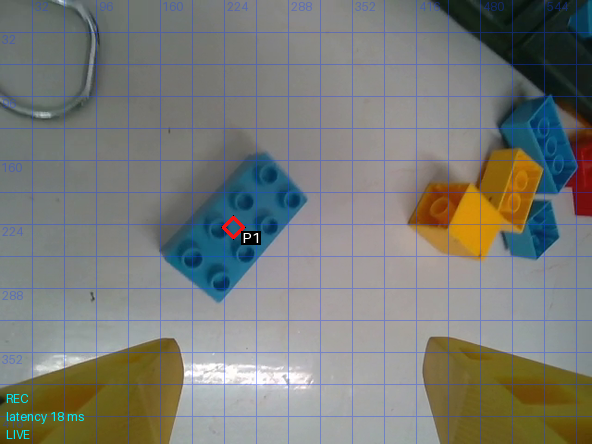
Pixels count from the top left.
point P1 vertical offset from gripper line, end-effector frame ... up 0.1 cm
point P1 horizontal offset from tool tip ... left 2.9 cm
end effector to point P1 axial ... 7.2 cm
